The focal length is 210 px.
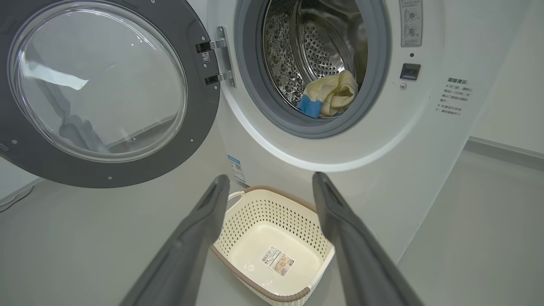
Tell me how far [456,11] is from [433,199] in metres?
0.271

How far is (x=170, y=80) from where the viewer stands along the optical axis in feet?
1.444

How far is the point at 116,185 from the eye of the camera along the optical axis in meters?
0.483

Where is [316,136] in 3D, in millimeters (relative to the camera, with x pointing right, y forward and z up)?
(101, 459, 36)

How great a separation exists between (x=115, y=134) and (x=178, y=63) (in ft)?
0.624

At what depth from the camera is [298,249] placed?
1.895 ft

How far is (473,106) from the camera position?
24.5 centimetres

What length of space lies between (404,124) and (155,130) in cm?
48.8

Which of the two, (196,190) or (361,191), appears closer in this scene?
(361,191)

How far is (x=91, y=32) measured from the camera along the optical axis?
327 mm

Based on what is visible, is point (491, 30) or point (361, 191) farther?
point (361, 191)

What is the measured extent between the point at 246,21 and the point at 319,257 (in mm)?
577

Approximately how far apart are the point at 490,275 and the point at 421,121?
1.635ft

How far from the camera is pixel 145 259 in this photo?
2.006ft

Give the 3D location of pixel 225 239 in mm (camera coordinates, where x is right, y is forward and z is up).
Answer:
(-120, 566, -232)

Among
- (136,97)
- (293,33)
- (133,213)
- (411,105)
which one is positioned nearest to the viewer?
(411,105)

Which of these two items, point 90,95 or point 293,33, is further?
point 293,33

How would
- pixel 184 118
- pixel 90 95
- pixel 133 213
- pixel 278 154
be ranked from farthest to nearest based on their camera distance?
pixel 133 213
pixel 278 154
pixel 184 118
pixel 90 95

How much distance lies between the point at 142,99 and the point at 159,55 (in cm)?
9.4

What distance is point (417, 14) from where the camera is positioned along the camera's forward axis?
0.247m

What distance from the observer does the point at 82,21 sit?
31.6cm

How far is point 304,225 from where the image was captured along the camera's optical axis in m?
0.567

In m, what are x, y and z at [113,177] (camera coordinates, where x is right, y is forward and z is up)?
(-0.355, 0.471, -0.053)
